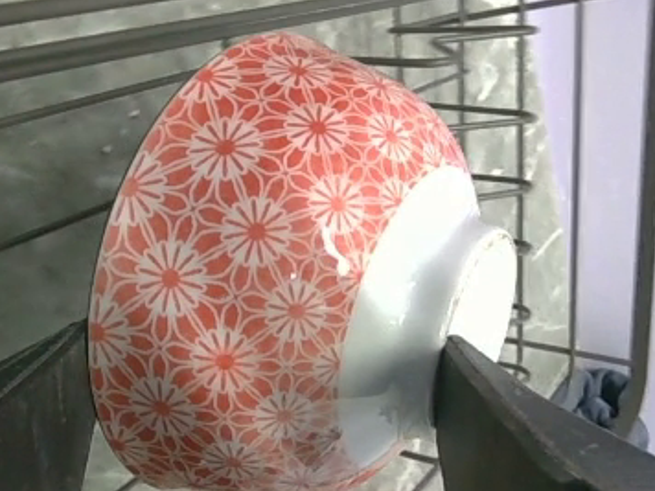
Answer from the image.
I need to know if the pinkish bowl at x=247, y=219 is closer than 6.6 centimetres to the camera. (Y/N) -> N
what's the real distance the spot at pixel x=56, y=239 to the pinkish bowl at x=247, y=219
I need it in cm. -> around 11.5 centimetres
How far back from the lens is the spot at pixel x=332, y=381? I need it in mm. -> around 133 millimetres
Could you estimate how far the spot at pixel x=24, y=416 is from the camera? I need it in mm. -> around 100 millimetres
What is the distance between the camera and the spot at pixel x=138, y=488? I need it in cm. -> around 25.9 centimetres
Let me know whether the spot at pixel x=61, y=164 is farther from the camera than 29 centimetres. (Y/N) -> N
